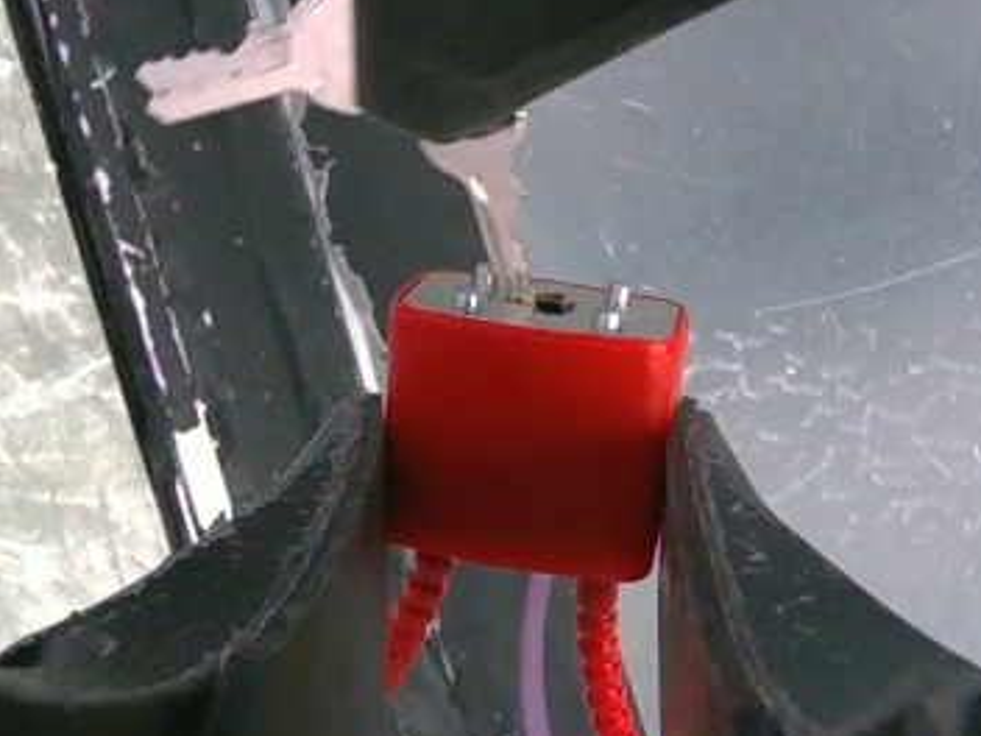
gripper aperture needed for the red lock?
Answer:
3.2cm
camera to the red lock distance pls
Answer:
13.1cm
